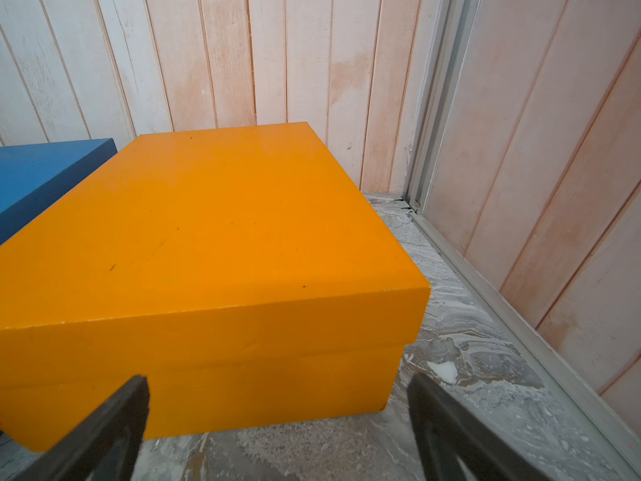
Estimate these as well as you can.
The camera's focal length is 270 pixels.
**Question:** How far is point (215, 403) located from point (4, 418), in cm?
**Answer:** 12.0 cm

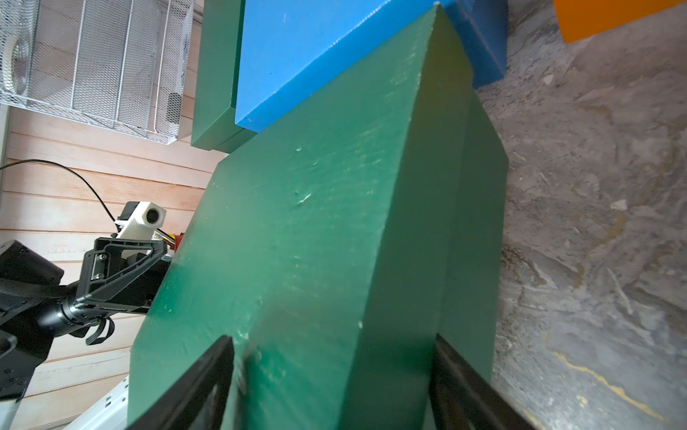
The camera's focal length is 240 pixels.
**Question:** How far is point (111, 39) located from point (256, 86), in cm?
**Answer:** 55.4 cm

